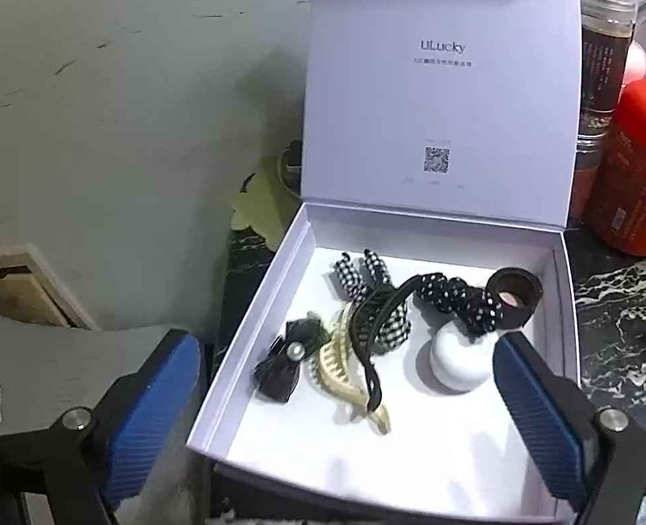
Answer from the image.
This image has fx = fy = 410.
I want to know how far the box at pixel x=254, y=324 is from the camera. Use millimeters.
293 mm, roughly.
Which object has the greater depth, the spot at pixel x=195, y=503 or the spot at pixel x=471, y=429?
The spot at pixel x=195, y=503 sits farther back.
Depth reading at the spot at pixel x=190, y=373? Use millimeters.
Looks like 113 mm.
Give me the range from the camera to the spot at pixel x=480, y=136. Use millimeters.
The depth is 285 mm.
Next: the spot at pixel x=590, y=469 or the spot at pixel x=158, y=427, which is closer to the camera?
The spot at pixel x=590, y=469 is nearer.
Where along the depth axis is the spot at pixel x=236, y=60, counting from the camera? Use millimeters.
The depth is 407 mm.
